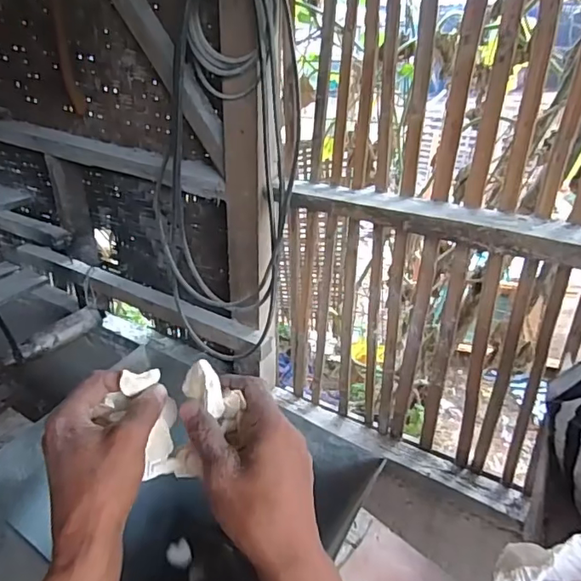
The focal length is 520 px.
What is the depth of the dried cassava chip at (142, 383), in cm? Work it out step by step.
Edge pixels: (118, 382), (159, 382)
Actual size ≈ 3.2 cm
Size in pixels = 159 - 118 = 41 px
Depth = focal length * actual size / size in pixels = 520 * 3.2 / 41 = 40.6 cm
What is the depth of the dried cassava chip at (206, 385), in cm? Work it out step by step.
Edge pixels: (184, 378), (225, 407)
Actual size ≈ 3.8 cm
Size in pixels = sqrt((225 - 184)^2 + (407 - 378)^2) = 50 px
Depth = focal length * actual size / size in pixels = 520 * 3.8 / 50 = 39.5 cm
